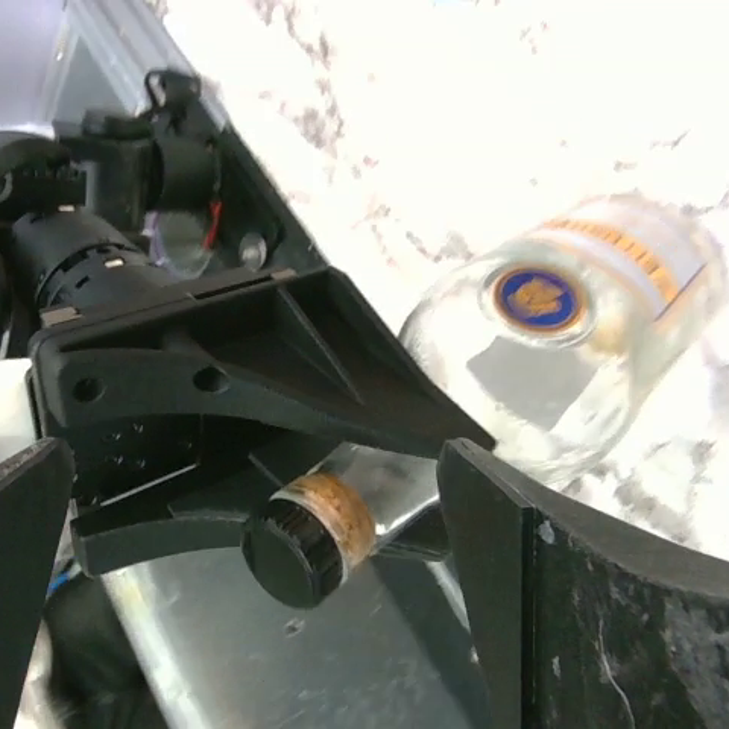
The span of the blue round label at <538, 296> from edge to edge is 3.0 centimetres.
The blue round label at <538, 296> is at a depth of 21.7 centimetres.
